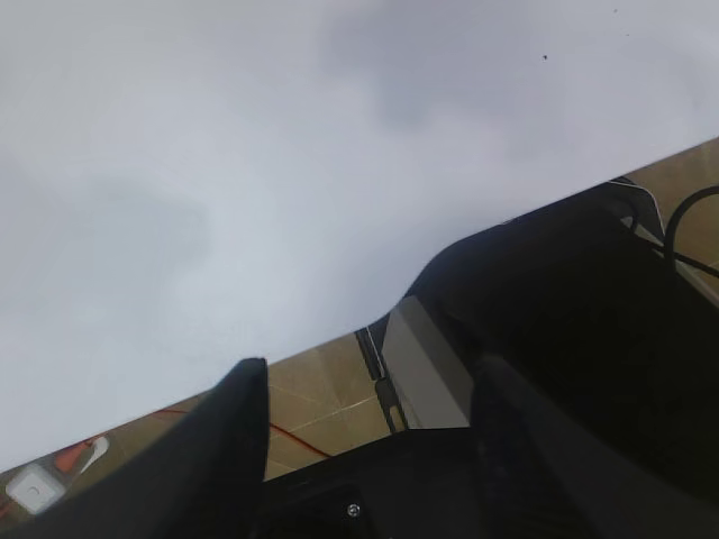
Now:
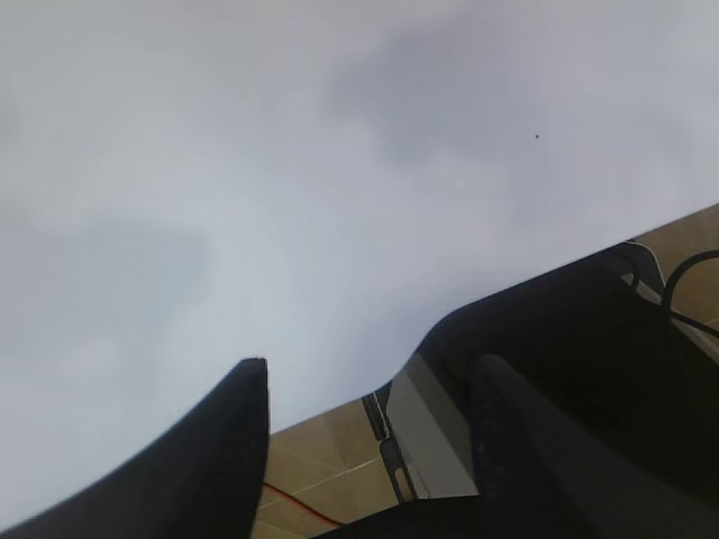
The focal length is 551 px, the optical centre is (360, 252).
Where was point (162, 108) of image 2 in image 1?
[140, 24]
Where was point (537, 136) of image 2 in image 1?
[544, 60]
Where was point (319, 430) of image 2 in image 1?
[315, 369]
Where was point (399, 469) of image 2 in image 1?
[393, 407]
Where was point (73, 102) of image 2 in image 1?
[45, 18]
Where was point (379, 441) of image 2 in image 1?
[374, 381]
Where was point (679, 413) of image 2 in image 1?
[671, 353]
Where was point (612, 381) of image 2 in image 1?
[607, 321]
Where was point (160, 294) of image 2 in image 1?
[145, 226]
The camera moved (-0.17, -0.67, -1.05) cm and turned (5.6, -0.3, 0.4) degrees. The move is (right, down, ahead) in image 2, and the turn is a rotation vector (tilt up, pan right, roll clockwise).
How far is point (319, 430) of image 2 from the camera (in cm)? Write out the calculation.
Same point in image 1: (315, 369)
Lens distortion: small
Corrected for the turn = (315, 369) rotated by (-5.6, 0.3, -0.4) degrees = (318, 427)
Disparity in y = 427 - 430 = -3 px, too small to triangulate
Estimated depth ≈ 106.8 cm
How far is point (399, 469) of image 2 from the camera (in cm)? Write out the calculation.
Same point in image 1: (393, 407)
Lens distortion: small
Corrected for the turn = (393, 407) rotated by (-5.6, 0.3, -0.4) degrees = (398, 467)
Disparity in y = 467 - 469 = -2 px, too small to triangulate
Estimated depth ≈ 88.2 cm
